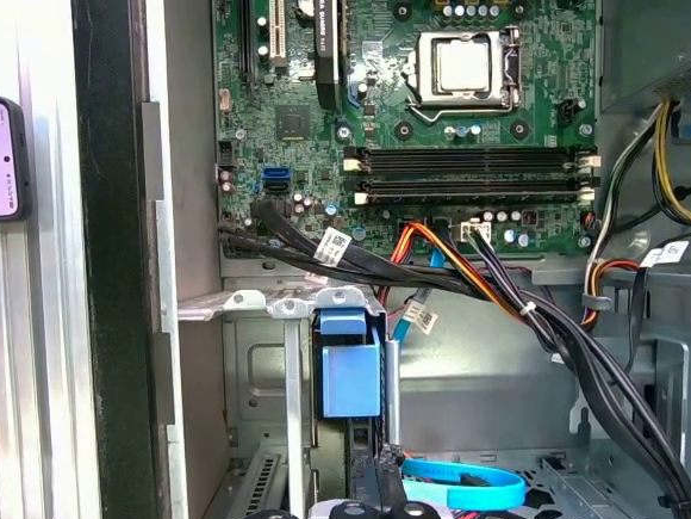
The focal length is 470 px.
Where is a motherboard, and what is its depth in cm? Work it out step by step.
Position in the image: (374, 116)
Edges: (217, 128), (595, 128)
Apparent span = 595 - 217 = 378 px
True span ~ 24.5 cm
Depth = focal length * true span / apparent span = 470 * 24.5 / 378 = 30.5 cm
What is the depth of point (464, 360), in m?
0.334
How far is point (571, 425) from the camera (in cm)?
27.5
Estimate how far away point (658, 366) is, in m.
0.316
